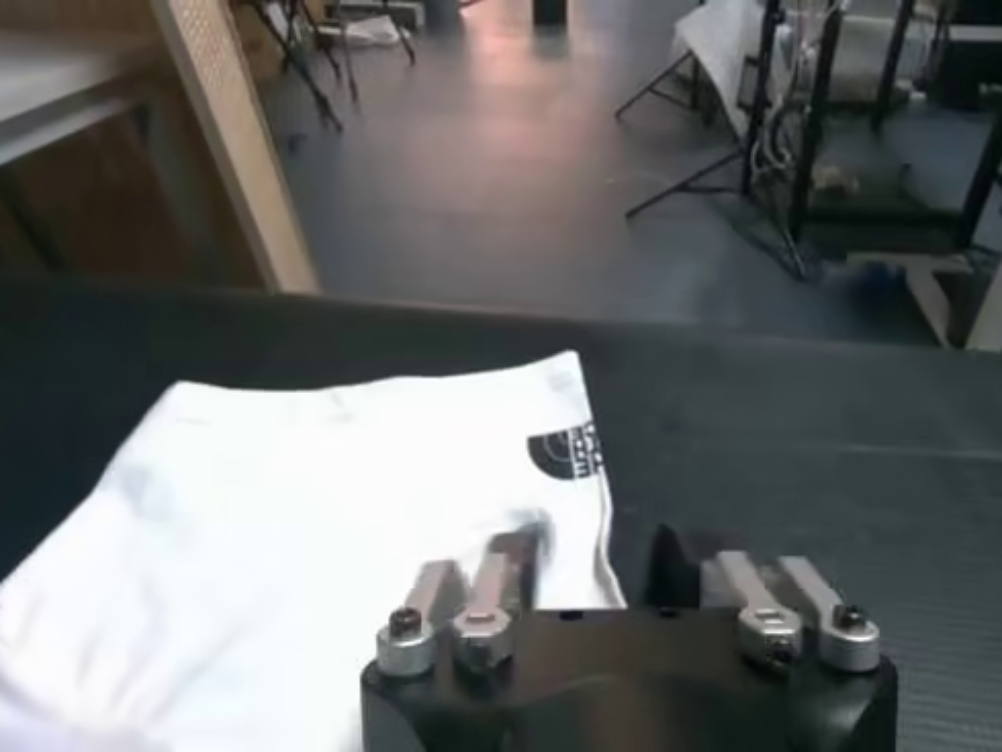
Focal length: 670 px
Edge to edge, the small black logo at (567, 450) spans 0.026 meters.
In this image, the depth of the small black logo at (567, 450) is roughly 0.258 meters.
